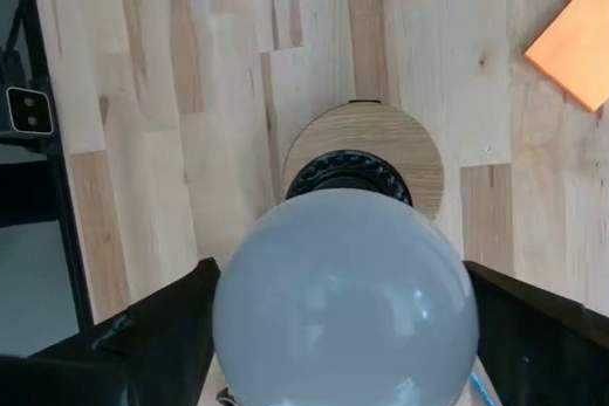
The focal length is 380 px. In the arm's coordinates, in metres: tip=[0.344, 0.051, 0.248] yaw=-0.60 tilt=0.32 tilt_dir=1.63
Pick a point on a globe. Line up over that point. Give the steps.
Globe: at (343, 297)
Where the gripper would land: (344, 277)
Gap right in the picture ≈ 0.003 m
Gap up in the picture ≈ 0.004 m
Picture right, in the arm's axes = (cos(yaw), sin(yaw)) = (cos(-0.60), sin(-0.60)) = (0.825, -0.565)
Picture up, in the arm's axes = (-sin(yaw), cos(yaw)) = (0.565, 0.825)
Move = gap right * picture right + gap up * picture up = 0.003 * (0.825, -0.565) + 0.004 * (0.565, 0.825) = (0.005, 0.002) m
Target = tip + move = (0.344, 0.051) + (0.005, 0.002) = (0.349, 0.053) m
Distance to move = sqrt(0.005^2 + 0.002^2) = 0.005 m
Lined up before moving (within 0.02 m)? 0.005 < 0.02, so yes
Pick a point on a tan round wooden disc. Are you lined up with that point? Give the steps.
Tan round wooden disc: at (417, 148)
Where the gripper would land: (344, 277)
Gap right in the picture ≈ 0.037 m
Gap up in the picture ≈ 0.050 m
Picture right, in the arm's axes = (cos(yaw), sin(yaw)) = (cos(-0.60), sin(-0.60)) = (0.825, -0.565)
Picture up, in the arm's axes = (-sin(yaw), cos(yaw)) = (0.565, 0.825)
Move = gap right * picture right + gap up * picture up = 0.037 * (0.825, -0.565) + 0.050 * (0.565, 0.825) = (0.059, 0.020) m
Target = tip + move = (0.344, 0.051) + (0.059, 0.020) = (0.403, 0.071) m
Distance to move = sqrt(0.059^2 + 0.020^2) = 0.062 m
Lined up (within 0.02 m)? 0.062 >= 0.02, so no
